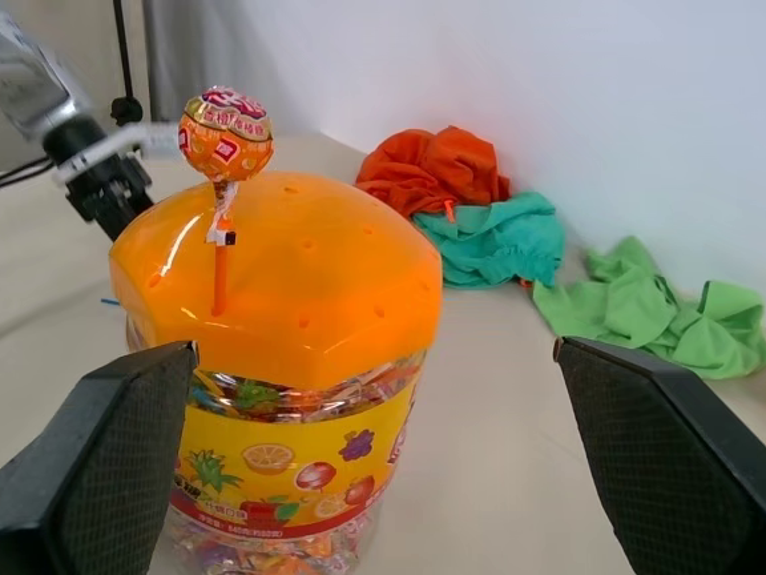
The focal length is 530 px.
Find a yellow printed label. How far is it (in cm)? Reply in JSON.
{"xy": [252, 478], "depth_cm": 22.1}
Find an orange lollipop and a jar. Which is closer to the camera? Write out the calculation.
Orange lollipop: pixel (225, 127), depth ≈ 15.5 cm
Jar: pixel (305, 380), depth ≈ 18.7 cm
Depths: 15.5 < 18.7
Answer: orange lollipop
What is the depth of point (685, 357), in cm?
53.6
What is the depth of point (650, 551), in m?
0.073
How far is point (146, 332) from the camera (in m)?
0.193
